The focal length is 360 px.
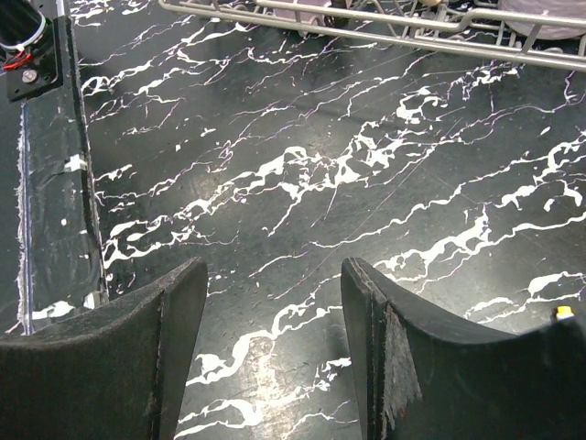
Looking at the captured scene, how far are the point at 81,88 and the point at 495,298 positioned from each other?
48.5cm

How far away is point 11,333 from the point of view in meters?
0.323

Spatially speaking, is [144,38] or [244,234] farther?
[144,38]

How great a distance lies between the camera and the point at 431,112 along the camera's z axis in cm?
33.0

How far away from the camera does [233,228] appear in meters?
0.325

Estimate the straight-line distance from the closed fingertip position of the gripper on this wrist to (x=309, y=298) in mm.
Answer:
150

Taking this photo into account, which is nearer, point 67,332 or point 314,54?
point 67,332

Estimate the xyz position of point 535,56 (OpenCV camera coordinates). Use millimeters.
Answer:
(180, -124, 265)

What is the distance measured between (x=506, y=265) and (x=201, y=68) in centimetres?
36.0

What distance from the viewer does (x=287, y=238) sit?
312mm

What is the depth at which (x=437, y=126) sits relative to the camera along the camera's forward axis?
324 mm

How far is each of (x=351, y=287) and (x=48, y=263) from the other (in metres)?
0.339

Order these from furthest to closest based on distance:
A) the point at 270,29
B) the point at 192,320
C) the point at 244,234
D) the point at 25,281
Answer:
the point at 270,29, the point at 25,281, the point at 244,234, the point at 192,320

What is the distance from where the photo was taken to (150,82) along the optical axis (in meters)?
0.408

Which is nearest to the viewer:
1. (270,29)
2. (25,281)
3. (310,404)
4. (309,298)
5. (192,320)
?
(192,320)

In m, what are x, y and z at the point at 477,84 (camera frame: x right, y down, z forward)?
(0.171, -0.129, 0.332)

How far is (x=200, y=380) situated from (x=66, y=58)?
0.428m

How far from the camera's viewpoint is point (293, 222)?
31.7cm

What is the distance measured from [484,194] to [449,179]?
0.031m

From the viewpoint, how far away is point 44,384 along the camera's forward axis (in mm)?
51

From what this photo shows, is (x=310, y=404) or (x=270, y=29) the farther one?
(x=270, y=29)

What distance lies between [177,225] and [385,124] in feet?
0.706

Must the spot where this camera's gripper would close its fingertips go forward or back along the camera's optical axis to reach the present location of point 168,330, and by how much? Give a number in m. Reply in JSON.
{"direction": "back", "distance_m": 0.048}

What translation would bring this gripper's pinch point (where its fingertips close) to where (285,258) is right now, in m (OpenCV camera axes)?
(0.001, 0.013, 0.157)

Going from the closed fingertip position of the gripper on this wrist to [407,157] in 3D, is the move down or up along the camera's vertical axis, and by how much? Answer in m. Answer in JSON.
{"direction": "up", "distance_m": 0.075}

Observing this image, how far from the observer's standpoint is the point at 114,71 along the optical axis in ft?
1.396

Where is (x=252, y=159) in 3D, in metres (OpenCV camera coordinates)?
(-0.040, -0.061, 0.347)
